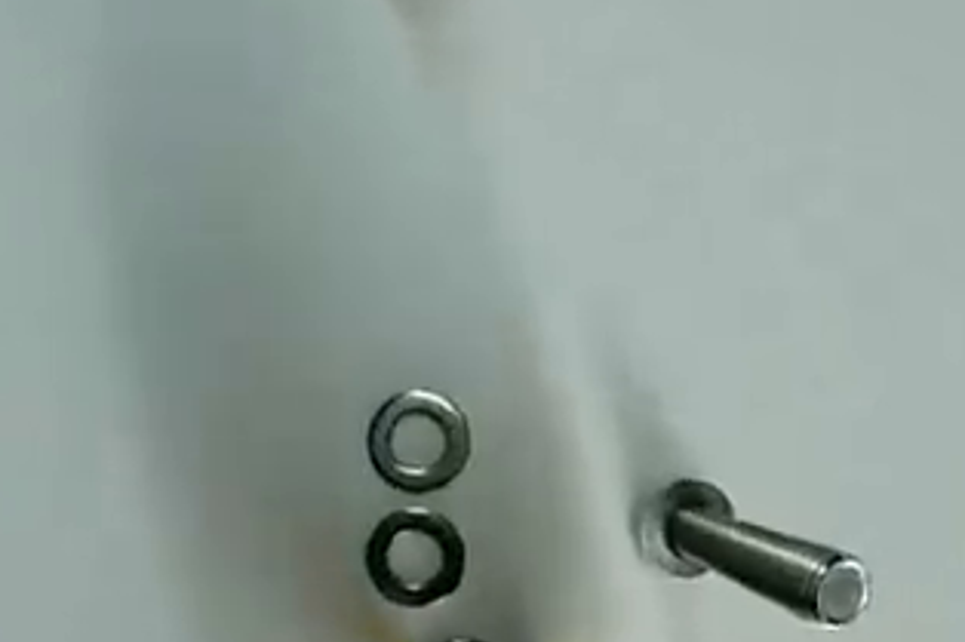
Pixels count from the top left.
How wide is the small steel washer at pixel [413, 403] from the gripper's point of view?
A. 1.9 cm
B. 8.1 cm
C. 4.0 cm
A
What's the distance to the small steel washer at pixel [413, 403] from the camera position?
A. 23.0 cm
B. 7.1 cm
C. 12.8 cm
C
